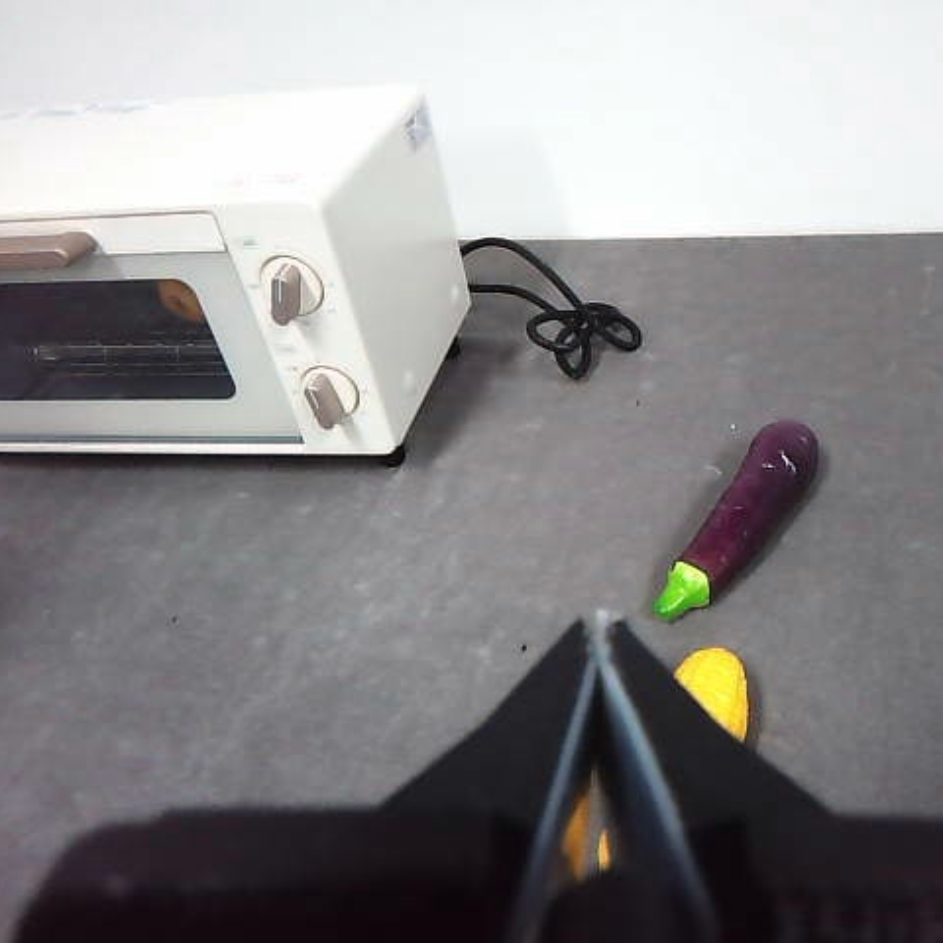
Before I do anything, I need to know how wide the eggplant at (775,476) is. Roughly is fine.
The eggplant at (775,476): about 0.04 m.
